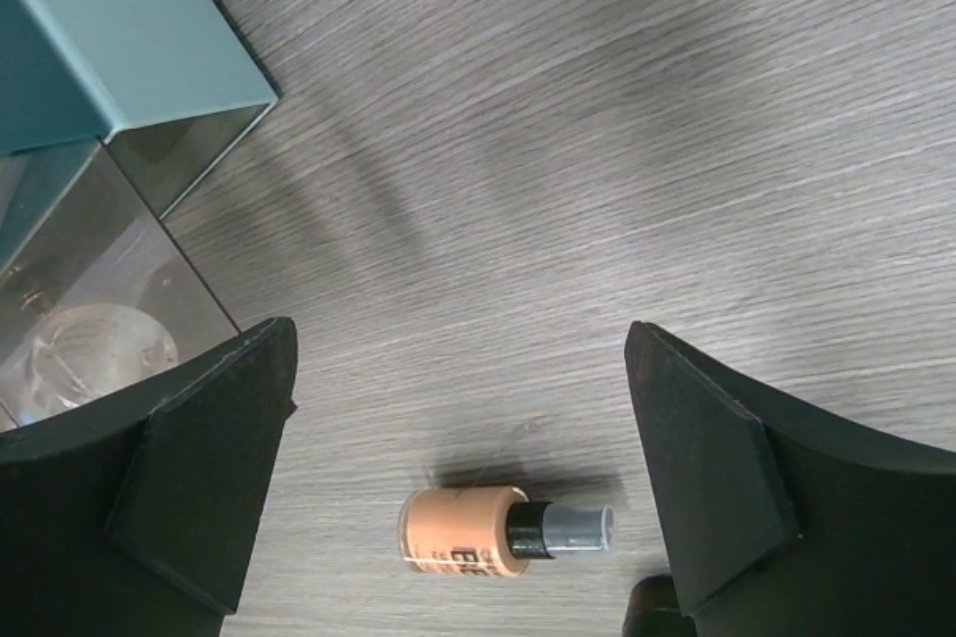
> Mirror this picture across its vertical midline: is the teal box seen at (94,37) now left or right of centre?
Right
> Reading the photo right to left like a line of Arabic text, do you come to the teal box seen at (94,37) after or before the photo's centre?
After
